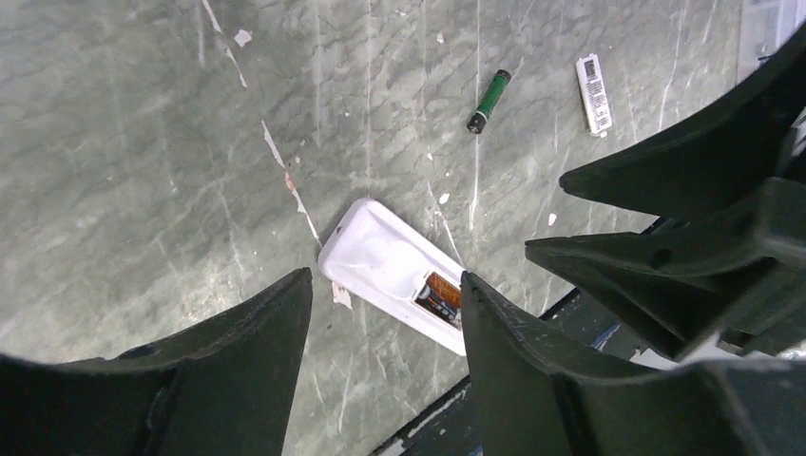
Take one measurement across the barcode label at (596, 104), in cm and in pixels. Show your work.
Physical size ≈ 6.1 cm
Opposite edges: (586, 57), (603, 136)
Apparent size = √((603 - 586)² + (136 - 57)²) = 81 px
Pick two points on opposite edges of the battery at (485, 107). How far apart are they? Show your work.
Physical size ≈ 4.4 cm
Opposite edges: (472, 132), (505, 72)
Apparent size = √((505 - 472)² + (132 - 72)²) = 68 px
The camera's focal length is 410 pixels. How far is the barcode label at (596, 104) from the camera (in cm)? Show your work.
Distance = focal length × physical size / apparent size = 410 × 6.1 / 81 = 30.9 cm
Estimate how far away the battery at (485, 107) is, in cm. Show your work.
Distance = focal length × physical size / apparent size = 410 × 4.4 / 68 = 26.5 cm
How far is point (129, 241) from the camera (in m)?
0.180
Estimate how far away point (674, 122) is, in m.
0.379
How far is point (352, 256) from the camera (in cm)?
21.4
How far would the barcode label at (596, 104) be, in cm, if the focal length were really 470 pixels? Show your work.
Distance = focal length × physical size / apparent size = 470 × 6.1 / 81 = 35.4 cm
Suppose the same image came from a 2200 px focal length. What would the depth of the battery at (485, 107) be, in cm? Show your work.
Distance = focal length × physical size / apparent size = 2200 × 4.4 / 68 = 142.4 cm
